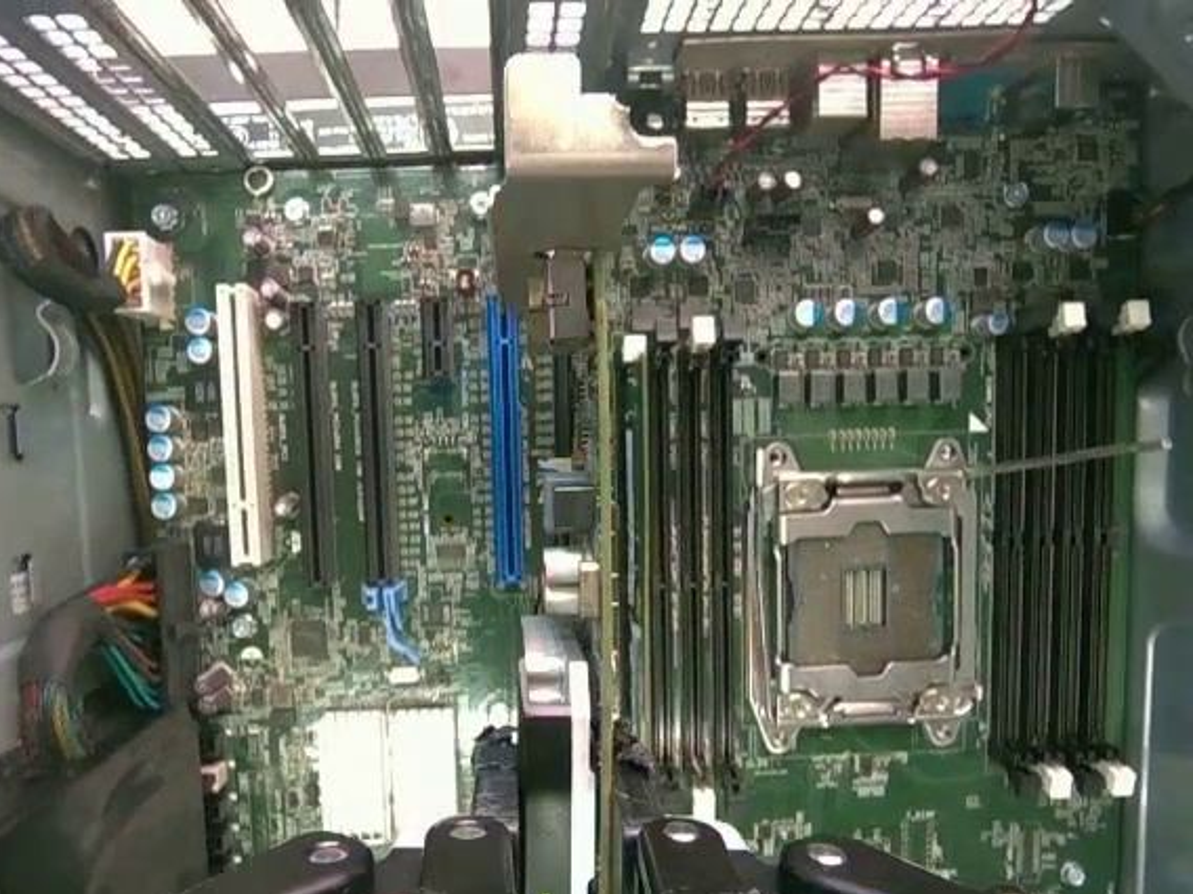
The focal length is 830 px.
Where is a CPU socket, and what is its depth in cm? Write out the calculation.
Location: (864, 557)
Edge pixels: (859, 473), (865, 722)
Size in the image = √((865 − 859)² + (722 − 473)²) = 249 px
True size ≈ 8.2 cm
Depth = focal length × true size ÷ size in the image = 830 × 8.2 ÷ 249 = 27.3 cm
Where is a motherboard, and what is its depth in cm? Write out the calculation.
Location: (872, 341)
Edge pixels: (197, 559), (1126, 508)
Size in the image = √((1126 − 197)² + (559 − 508)²) = 930 px
True size ≈ 30.4 cm
Depth = focal length × true size ÷ size in the image = 830 × 30.4 ÷ 930 = 27.1 cm
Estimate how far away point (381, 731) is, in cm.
27.0
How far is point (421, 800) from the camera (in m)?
0.27
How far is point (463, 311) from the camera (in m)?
0.26
